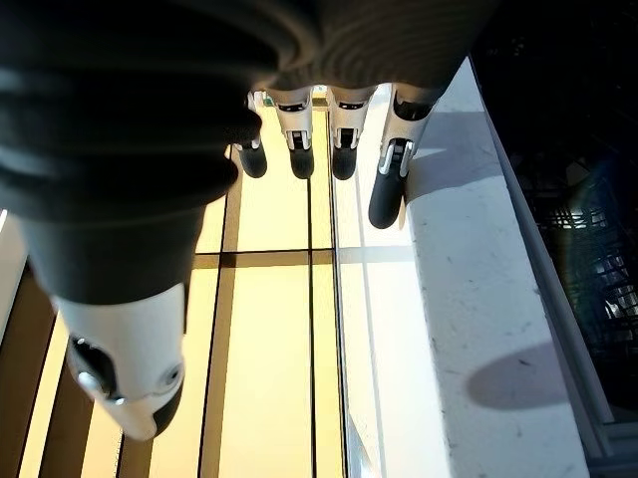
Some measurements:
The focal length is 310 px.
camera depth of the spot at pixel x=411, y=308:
10.3 centimeters.
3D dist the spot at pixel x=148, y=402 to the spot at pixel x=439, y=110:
13.4 centimeters.
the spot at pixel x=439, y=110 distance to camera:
11.9 centimeters.
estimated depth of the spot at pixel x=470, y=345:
8.5 centimeters.
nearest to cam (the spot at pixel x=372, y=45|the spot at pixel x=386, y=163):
The spot at pixel x=372, y=45.
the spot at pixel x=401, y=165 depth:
10.6 centimeters.
